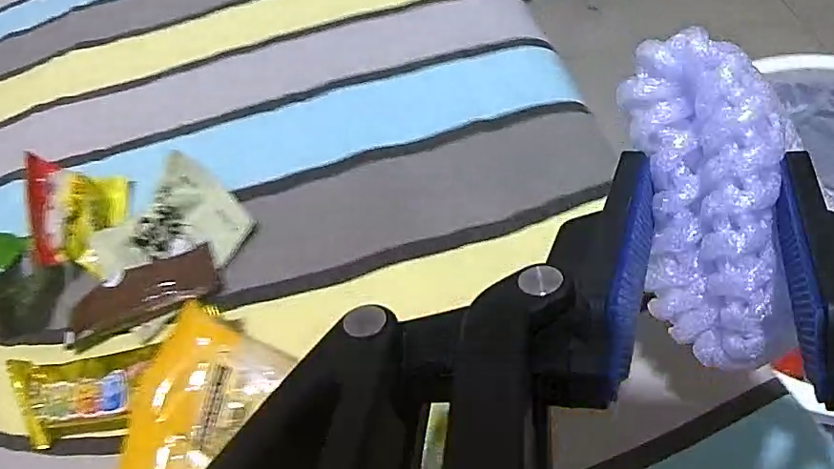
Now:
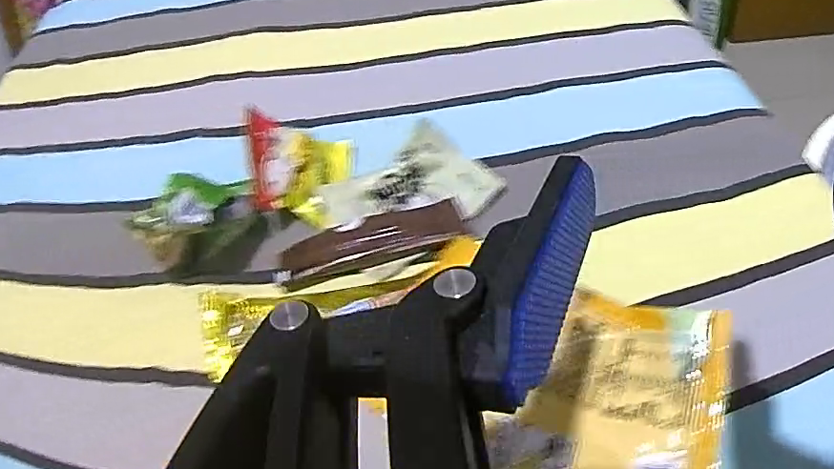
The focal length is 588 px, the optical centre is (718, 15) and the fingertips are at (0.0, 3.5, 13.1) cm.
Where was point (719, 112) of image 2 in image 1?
[514, 110]
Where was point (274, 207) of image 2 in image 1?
[60, 259]
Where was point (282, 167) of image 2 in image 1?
[57, 217]
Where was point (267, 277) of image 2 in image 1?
[60, 337]
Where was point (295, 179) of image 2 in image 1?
[68, 230]
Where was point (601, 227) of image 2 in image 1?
[353, 277]
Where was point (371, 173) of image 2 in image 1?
[135, 215]
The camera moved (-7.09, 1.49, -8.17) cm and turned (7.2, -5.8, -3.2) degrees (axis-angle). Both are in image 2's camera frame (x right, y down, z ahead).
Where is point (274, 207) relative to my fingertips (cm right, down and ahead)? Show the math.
Same point in image 1: (60, 259)
Lens distortion: too large to triangulate
Depth: about 19.8 cm
Right of the camera: about -20.0 cm
Down from the camera: about 8.7 cm
Offset = (right, down, depth) - fingertips = (-20.0, 8.7, 19.8) - (0.0, 3.5, 13.1) = (-20.0, 5.2, 6.7) cm
Between the fingers? no
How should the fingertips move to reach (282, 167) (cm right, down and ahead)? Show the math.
Same point in image 1: (57, 217)
Lens distortion: too large to triangulate
Depth: about 20.7 cm
Right of the camera: about -19.9 cm
Down from the camera: about 6.9 cm
Offset = (right, down, depth) - fingertips = (-19.9, 6.9, 20.7) - (0.0, 3.5, 13.1) = (-19.9, 3.4, 7.6) cm
Between the fingers? no
